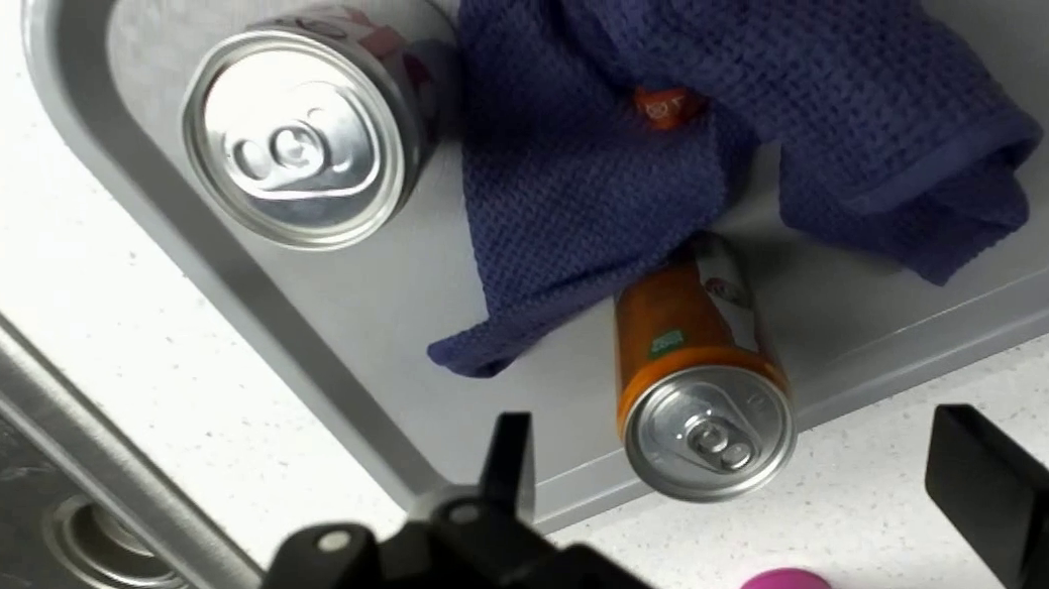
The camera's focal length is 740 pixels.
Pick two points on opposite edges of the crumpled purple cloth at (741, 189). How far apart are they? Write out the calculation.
Physical size ≈ 18.9 cm
Edges: (463, 189), (1022, 189)
Size in the image = 1022 − 463 = 559 px
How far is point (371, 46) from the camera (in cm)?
18.4
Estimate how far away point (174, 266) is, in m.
0.318
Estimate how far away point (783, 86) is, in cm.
19.4
